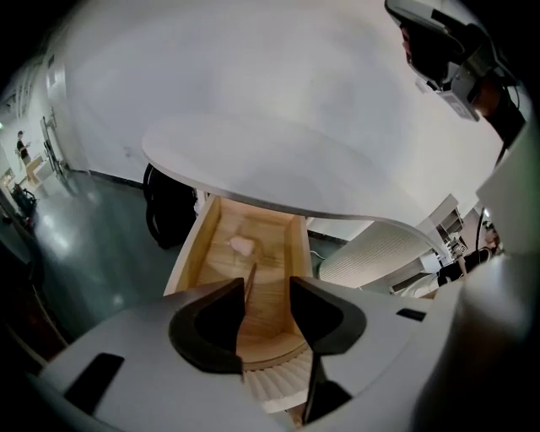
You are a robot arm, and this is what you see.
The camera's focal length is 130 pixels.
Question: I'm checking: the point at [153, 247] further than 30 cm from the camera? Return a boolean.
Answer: true

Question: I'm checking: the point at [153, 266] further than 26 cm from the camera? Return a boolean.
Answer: true

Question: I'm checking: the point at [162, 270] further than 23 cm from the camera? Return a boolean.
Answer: true

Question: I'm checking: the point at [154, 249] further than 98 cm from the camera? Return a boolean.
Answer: false

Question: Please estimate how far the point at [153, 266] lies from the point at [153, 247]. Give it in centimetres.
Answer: 13 cm

